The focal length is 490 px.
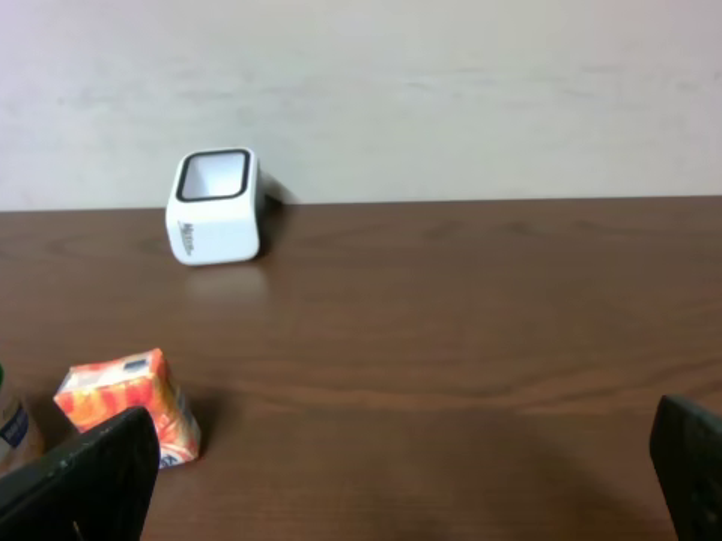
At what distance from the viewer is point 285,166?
0.616 metres

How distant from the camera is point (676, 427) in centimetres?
8.6

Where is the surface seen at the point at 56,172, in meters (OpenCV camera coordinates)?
(-0.399, -0.130, 0.667)

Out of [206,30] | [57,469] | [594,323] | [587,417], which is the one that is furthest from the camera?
[206,30]

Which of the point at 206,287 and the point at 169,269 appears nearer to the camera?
the point at 206,287

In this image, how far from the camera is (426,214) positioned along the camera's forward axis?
58.1cm

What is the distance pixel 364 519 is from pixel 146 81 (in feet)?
1.782

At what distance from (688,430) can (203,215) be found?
0.450m

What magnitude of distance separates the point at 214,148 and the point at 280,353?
0.339 m

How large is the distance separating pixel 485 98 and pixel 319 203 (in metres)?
0.240

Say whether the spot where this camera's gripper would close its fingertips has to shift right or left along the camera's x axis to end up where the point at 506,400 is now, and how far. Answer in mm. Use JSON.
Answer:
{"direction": "right", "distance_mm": 90}

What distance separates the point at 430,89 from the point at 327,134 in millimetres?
133

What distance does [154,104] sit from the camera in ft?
1.966

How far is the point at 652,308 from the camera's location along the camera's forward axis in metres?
0.385

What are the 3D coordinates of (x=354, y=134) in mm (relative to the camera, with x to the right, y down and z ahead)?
(-7, -162, 582)

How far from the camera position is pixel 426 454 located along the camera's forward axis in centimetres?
29.0

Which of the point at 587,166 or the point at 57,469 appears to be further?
the point at 587,166

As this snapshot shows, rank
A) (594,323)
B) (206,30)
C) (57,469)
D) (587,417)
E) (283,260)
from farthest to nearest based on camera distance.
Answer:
(206,30)
(283,260)
(594,323)
(587,417)
(57,469)

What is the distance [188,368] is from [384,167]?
0.337 meters

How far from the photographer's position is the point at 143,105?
602 millimetres

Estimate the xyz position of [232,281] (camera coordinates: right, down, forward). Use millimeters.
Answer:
(-124, 11, 484)

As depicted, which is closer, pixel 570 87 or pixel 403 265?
pixel 403 265

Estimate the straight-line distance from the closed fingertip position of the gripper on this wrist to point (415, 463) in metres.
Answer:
0.208

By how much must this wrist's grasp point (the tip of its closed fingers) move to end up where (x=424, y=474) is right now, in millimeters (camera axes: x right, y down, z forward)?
(30, 83, 184)

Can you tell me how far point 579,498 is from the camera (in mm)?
254

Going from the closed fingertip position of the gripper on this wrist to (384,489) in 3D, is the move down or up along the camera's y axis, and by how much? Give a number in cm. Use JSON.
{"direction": "down", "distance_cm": 8.9}

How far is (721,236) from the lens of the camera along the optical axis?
47.5cm
